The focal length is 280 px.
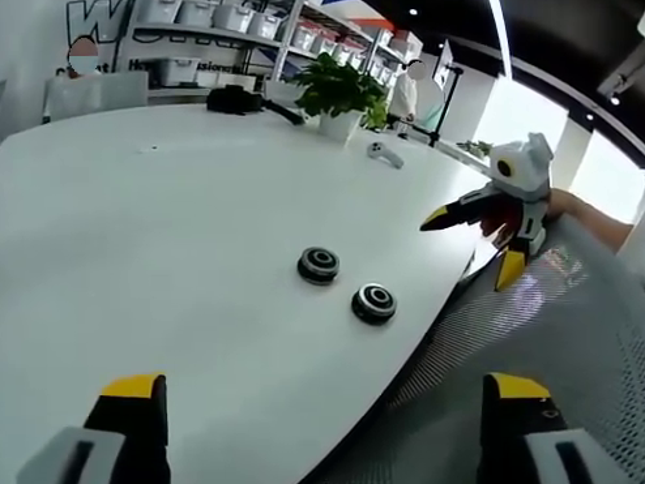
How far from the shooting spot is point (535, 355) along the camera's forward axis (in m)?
0.16

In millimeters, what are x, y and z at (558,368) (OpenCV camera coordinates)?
(169, 89, 128)

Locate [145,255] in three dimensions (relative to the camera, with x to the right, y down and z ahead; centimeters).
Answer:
(-18.4, 1.2, 24.4)

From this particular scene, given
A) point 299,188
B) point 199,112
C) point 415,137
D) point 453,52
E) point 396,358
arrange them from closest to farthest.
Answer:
point 396,358 < point 299,188 < point 199,112 < point 415,137 < point 453,52

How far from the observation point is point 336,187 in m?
0.53

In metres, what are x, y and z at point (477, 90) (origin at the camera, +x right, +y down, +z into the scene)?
(3.068, -3.110, 4.329)

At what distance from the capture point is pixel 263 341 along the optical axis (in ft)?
0.68

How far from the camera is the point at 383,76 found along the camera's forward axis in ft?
11.60

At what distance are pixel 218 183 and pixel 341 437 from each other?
393 millimetres

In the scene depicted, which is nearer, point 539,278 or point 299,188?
point 539,278

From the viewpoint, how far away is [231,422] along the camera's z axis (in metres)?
0.14

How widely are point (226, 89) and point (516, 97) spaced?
5585 mm

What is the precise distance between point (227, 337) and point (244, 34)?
251.8 centimetres

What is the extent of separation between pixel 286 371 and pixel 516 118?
5968 millimetres

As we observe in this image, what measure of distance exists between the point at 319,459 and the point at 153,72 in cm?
285.2

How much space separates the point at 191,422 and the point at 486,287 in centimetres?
35.3

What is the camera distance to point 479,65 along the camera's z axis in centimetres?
408.0

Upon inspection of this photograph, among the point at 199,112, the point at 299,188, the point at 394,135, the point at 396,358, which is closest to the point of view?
the point at 396,358

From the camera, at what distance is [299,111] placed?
1218mm

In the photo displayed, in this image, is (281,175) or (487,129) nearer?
(281,175)

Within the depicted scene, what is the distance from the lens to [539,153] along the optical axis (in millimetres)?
231

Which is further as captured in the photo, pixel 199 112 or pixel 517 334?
pixel 199 112

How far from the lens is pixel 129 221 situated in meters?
0.28
